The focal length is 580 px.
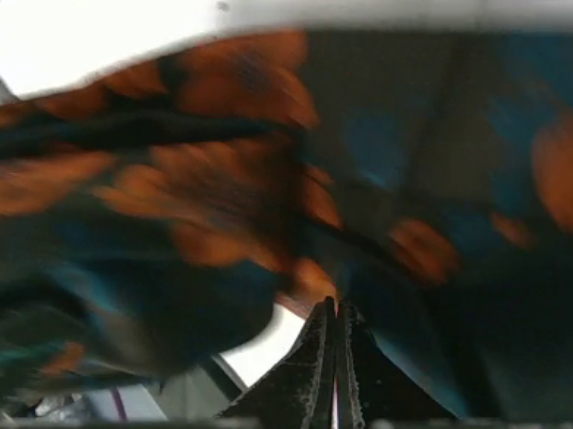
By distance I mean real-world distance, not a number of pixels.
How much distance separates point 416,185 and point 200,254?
0.177 ft

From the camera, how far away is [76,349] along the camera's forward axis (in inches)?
5.49

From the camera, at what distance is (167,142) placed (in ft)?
0.441

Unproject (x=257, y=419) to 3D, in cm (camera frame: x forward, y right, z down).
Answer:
(7.8, -0.4, 2.8)

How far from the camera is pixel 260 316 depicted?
15.2 cm

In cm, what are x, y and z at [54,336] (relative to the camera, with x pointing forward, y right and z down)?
(13.5, -5.3, 2.8)

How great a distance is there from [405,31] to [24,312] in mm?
100

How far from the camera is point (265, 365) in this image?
236 mm

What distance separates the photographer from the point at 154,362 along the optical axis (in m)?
0.142

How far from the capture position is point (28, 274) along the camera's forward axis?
0.126m

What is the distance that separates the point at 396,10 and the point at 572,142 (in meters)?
0.043

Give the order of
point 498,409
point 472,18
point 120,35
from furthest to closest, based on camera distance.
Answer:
point 120,35 > point 498,409 > point 472,18

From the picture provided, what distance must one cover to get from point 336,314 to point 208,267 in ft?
0.107

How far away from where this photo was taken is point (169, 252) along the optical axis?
0.135 metres

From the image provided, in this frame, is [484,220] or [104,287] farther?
[104,287]

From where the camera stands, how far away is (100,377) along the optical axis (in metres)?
0.150

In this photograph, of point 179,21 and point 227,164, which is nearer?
point 227,164

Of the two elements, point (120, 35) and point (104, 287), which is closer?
point (104, 287)

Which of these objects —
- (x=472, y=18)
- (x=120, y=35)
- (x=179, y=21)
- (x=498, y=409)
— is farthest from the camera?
(x=120, y=35)

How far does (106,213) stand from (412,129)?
6.6 cm

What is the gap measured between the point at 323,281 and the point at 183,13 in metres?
0.089

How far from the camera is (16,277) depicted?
4.93 inches

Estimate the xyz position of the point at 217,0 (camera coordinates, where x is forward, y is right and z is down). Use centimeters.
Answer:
(15.6, -1.8, -5.7)
